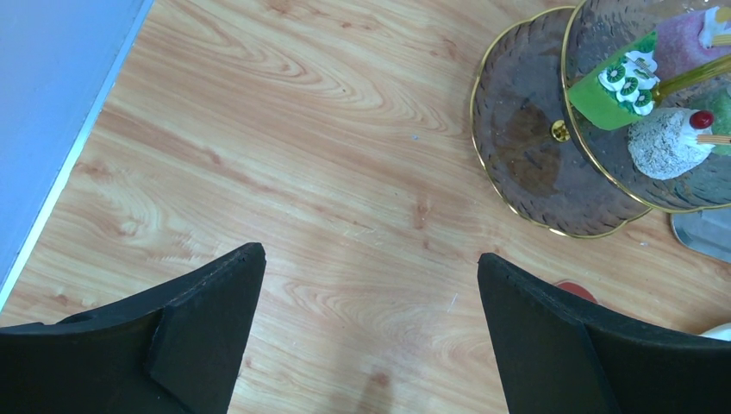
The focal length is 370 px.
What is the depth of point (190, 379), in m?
0.09
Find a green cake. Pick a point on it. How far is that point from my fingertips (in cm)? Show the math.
Where the fingertips would meet: pixel (370, 257), depth ≈ 14.9 cm
Green cake: pixel (610, 95), depth ≈ 25.9 cm
Ahead = object depth - fingertip depth = 25.9 - 14.9 = 11.0 cm
Right of the fingertips ≈ 16.8 cm
Down from the fingertips ≈ -10.0 cm
Straight-line distance = √(ahead² + right² + down²) = √(11.0² + 16.8² + (-10.0)²) = 22.4 cm
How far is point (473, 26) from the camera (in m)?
0.41
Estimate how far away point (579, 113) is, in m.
0.28
